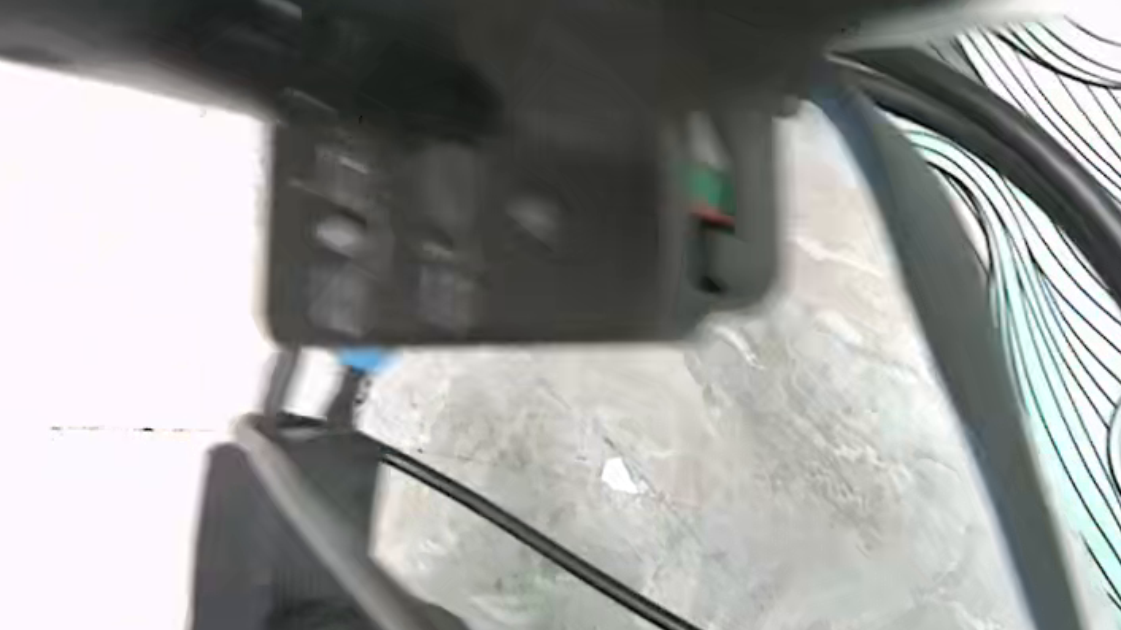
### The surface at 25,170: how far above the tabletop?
around 0.0cm

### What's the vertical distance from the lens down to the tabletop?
around 46.0cm

